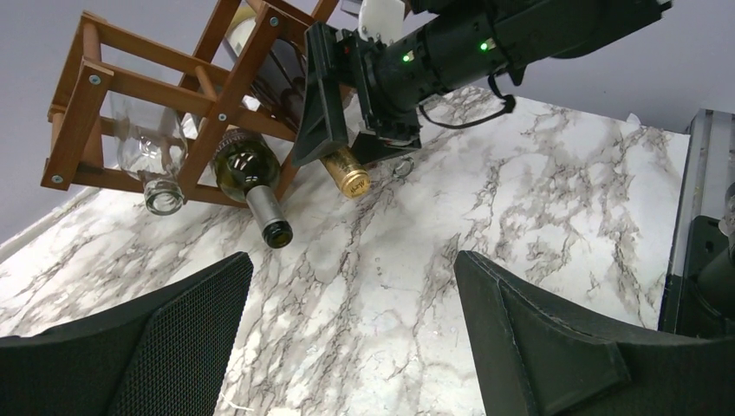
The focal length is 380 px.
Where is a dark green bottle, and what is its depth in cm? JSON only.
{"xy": [246, 162], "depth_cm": 40.7}
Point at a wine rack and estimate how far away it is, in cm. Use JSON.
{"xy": [93, 77], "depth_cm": 29.7}
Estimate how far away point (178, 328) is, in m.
0.09
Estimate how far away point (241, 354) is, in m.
0.37
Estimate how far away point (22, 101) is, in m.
0.47
